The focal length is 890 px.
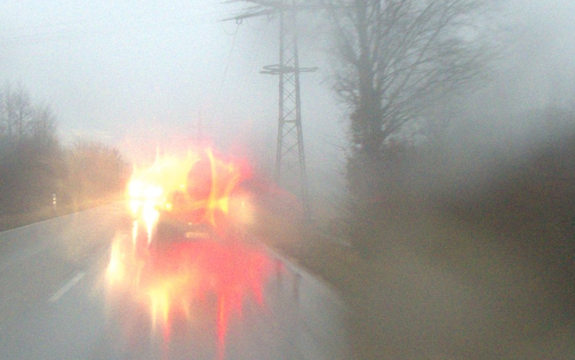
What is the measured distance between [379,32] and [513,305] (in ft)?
47.5

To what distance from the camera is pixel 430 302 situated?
11.9 meters

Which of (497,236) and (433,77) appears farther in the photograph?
(433,77)

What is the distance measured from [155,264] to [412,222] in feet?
19.3

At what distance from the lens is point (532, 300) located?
1245 centimetres

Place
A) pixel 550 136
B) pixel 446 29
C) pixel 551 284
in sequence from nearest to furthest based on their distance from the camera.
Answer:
pixel 551 284, pixel 550 136, pixel 446 29

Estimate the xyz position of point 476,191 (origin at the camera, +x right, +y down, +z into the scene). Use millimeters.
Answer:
(3081, 178, 14889)

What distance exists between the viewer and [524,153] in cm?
1365

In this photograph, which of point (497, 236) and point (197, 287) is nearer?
point (497, 236)

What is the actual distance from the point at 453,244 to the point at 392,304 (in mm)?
5274

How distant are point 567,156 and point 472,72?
13.4 m

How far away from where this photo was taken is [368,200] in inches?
886

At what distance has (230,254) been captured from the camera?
17.6 metres

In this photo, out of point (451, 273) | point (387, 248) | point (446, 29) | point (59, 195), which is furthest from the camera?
point (59, 195)

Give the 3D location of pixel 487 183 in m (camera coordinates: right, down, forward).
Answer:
(3.15, 0.06, 14.38)

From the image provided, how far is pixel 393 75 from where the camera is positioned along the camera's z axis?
26.6 m

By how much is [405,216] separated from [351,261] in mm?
3605

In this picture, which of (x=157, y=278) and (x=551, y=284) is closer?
(x=551, y=284)

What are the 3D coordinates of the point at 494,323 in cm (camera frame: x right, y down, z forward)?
(237, 158, 1048)

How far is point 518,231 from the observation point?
44.9 feet

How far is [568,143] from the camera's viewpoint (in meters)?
12.2

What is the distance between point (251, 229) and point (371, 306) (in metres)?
6.01

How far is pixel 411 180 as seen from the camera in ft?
63.8
